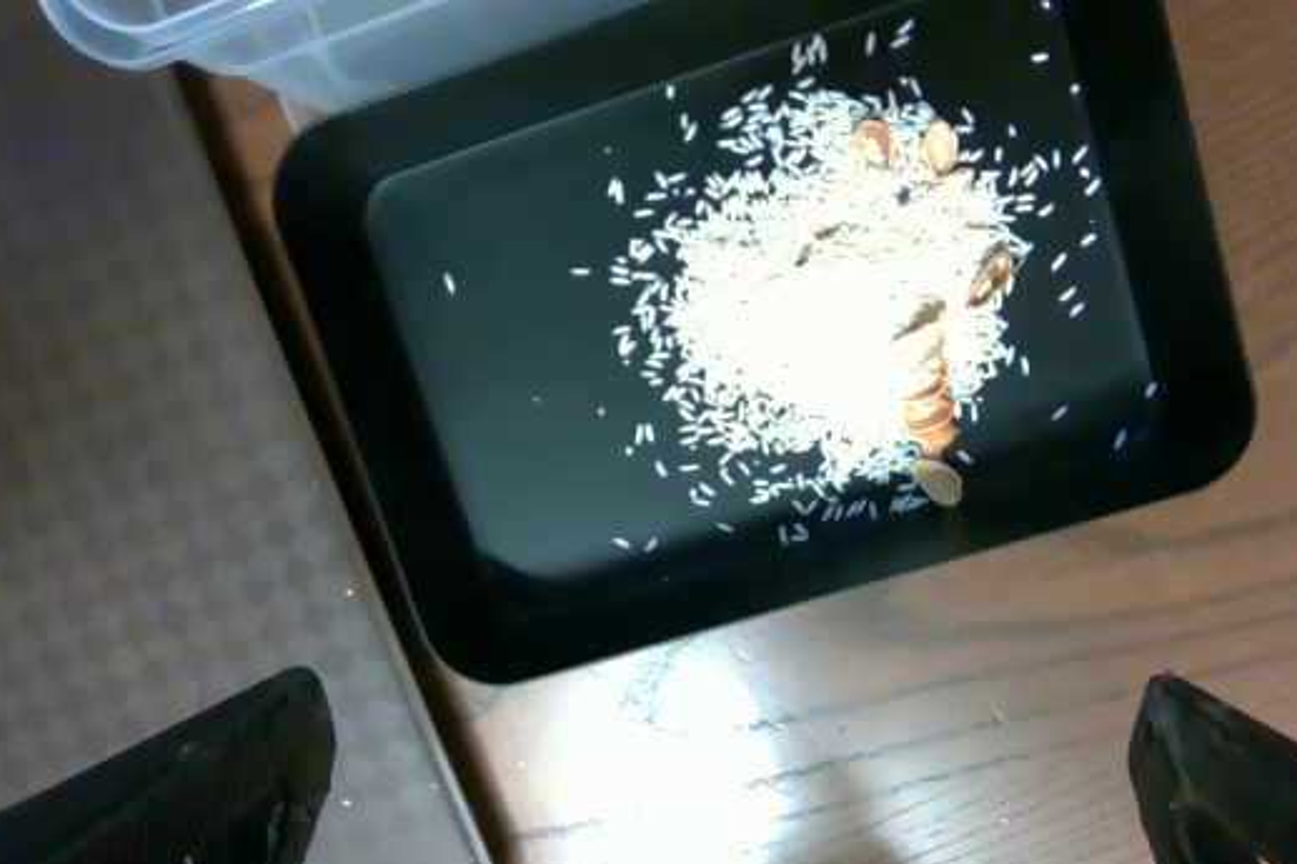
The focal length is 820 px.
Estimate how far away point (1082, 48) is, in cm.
26.7
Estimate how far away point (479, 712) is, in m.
0.313
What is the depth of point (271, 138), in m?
0.286
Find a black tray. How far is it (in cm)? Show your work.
Position in the image: (356, 201)
Edge pixels: (347, 412), (1198, 167)
Size in pixels = sqrt((1198 - 347)**2 + (412 - 167)**2) = 886 px
Real size ~ 27.6 cm
Distance = focal length * real size / size in pixels = 820 * 27.6 / 886 = 25.5 cm
